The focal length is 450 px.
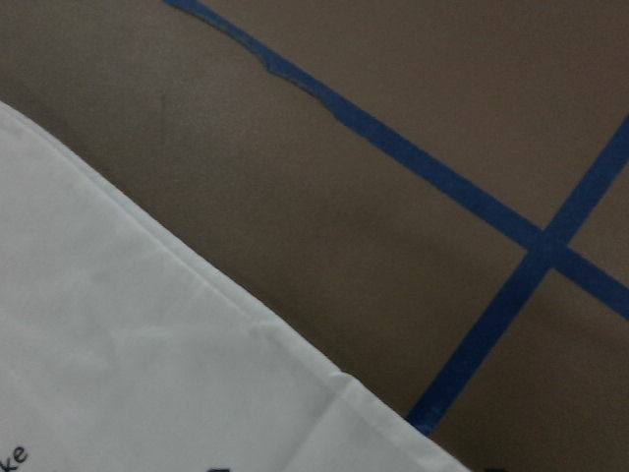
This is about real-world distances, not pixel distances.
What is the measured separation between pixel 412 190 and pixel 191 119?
10.6 centimetres

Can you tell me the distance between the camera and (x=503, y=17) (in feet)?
0.65

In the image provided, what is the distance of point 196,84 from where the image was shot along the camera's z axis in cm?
21.4

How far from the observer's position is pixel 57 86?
0.23 metres

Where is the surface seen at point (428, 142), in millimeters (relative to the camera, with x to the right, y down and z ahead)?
(47, -39, 191)

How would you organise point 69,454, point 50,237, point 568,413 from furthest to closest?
point 50,237 > point 69,454 > point 568,413

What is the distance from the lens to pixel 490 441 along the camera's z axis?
0.544 feet

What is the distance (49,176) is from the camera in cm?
21.6

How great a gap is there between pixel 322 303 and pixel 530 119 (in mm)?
114

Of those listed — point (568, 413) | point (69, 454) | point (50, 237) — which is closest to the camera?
point (568, 413)

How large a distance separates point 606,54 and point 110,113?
222mm

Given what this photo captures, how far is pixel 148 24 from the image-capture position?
225 mm

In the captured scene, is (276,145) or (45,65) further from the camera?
(45,65)

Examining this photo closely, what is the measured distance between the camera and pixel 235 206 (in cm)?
19.9

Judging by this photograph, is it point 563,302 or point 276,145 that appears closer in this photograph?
point 563,302

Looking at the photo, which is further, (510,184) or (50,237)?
(50,237)

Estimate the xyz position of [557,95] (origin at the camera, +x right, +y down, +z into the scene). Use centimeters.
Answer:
(10.0, -5.7, 18.7)

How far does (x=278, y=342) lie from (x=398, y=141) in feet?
0.32

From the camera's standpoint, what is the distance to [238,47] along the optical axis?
214mm

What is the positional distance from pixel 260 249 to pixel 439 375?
87mm

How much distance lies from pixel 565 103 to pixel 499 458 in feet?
0.46

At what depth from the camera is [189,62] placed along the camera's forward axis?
0.712 ft

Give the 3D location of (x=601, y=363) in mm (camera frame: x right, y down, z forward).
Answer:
(104, 47, 165)
